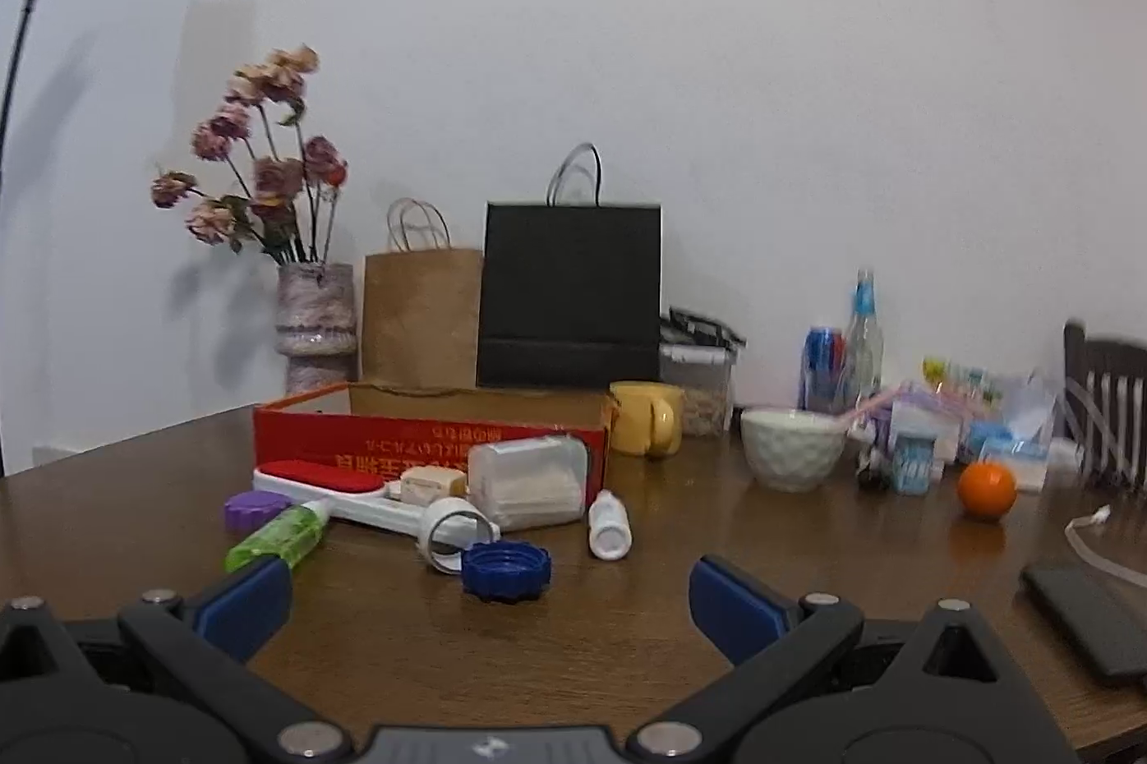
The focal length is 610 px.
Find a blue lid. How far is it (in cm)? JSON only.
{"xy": [506, 568], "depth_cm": 34.2}
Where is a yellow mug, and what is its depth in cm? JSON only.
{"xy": [646, 416], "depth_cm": 71.0}
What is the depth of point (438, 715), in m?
0.23
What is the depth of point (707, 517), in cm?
49.5
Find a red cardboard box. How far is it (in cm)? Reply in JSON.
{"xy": [426, 435], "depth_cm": 52.2}
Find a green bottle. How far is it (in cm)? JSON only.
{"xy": [278, 536], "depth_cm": 35.7}
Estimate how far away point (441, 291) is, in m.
0.93
